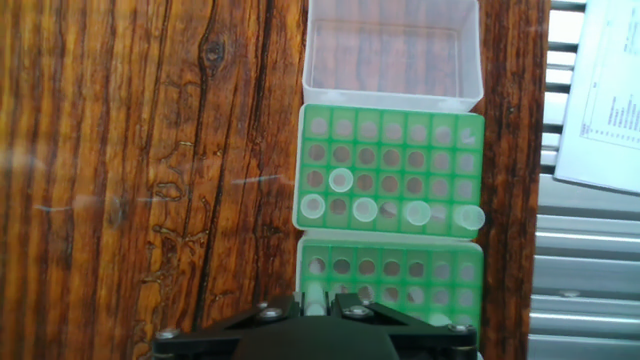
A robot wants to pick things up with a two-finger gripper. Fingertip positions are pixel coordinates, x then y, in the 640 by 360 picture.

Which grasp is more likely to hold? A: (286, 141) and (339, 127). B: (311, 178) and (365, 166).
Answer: B

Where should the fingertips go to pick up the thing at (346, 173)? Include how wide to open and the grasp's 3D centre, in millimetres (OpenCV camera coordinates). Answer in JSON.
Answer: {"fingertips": [[315, 199], [365, 162]], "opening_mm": 41, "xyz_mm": [12, 3, 295]}

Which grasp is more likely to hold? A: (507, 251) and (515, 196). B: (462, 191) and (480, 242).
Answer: B

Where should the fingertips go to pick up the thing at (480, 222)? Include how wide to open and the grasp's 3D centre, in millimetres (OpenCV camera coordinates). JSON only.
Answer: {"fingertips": [[465, 245], [472, 190]], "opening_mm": 36, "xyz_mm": [95, 27, 295]}

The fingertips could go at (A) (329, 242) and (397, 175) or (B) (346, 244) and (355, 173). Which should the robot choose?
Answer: A

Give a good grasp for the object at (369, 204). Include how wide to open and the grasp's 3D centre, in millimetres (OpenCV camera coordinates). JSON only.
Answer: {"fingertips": [[353, 235], [372, 182]], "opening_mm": 37, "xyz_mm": [26, 22, 294]}

